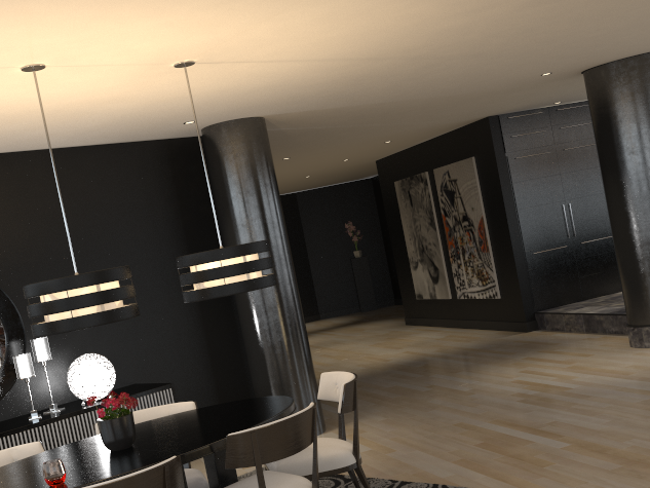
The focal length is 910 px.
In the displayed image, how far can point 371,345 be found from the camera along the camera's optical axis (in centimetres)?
1306

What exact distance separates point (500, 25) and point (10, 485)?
157 inches

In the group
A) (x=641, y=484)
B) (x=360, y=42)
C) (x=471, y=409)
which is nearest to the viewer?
(x=641, y=484)

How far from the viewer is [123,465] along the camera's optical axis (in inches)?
162

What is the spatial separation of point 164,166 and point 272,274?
3.03 meters

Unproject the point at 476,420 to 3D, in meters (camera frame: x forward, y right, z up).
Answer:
(7.05, 1.19, -1.38)

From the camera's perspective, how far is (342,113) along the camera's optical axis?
848 cm

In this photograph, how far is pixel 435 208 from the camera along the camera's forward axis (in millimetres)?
13127

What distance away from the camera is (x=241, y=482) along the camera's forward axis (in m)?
4.71

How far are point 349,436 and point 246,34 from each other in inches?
149

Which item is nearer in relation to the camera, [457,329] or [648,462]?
[648,462]

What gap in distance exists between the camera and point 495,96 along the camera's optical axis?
947 centimetres

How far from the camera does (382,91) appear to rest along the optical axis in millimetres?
7654

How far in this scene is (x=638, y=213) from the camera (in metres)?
8.62

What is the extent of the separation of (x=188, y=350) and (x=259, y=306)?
0.75 m

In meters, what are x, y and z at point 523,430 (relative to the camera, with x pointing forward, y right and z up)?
(6.46, 1.42, -1.34)

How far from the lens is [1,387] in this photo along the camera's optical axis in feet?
21.7

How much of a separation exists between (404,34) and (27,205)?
324 cm

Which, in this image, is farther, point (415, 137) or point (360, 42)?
point (415, 137)

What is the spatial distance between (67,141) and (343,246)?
12.4 m

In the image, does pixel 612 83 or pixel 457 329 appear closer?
pixel 612 83

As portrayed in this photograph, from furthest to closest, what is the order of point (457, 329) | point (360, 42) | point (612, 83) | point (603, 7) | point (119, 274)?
1. point (457, 329)
2. point (612, 83)
3. point (603, 7)
4. point (360, 42)
5. point (119, 274)

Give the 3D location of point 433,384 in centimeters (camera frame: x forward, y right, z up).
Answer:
(897, 108, -140)
